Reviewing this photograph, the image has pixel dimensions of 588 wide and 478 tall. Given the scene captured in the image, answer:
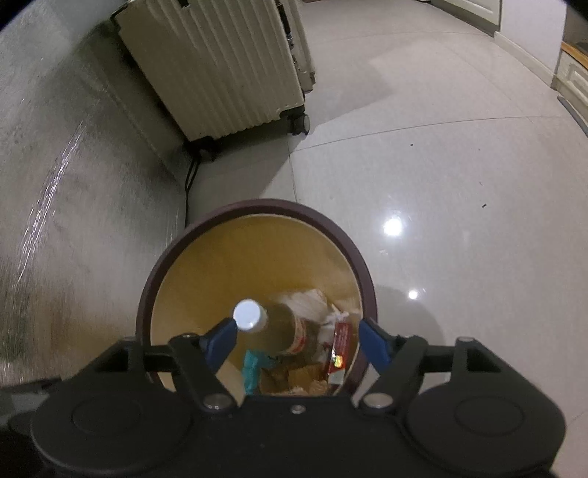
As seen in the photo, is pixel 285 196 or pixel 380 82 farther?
pixel 380 82

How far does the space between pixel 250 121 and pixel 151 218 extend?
37.2 cm

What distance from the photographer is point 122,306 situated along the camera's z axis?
366 millimetres

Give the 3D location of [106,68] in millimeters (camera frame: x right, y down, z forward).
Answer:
(-397, -383, 352)

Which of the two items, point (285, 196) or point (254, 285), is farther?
point (285, 196)

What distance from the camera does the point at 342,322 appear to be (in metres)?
0.369

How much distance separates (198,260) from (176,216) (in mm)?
330

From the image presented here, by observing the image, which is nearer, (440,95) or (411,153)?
(411,153)

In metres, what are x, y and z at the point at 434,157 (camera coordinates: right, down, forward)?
(0.325, -0.235, 0.574)

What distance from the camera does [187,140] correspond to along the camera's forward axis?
697mm

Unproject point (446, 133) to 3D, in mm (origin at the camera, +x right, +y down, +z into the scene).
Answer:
(389, -322, 598)

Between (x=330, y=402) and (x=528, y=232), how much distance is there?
624 mm

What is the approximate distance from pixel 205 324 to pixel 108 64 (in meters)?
0.561

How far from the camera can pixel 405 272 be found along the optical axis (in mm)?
480

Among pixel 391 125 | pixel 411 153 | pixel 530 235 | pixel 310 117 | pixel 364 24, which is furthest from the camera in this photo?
pixel 364 24

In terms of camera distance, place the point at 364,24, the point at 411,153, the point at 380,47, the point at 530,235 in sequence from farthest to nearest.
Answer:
the point at 364,24 > the point at 380,47 > the point at 411,153 > the point at 530,235

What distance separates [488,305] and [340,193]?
38.4cm

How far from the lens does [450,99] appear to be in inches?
25.88

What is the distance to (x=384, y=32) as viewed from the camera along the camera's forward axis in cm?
97.3

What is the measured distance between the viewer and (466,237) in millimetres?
475

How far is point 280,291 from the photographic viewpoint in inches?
14.76

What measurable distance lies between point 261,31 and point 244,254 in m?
0.492

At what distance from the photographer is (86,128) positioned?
1.060 ft
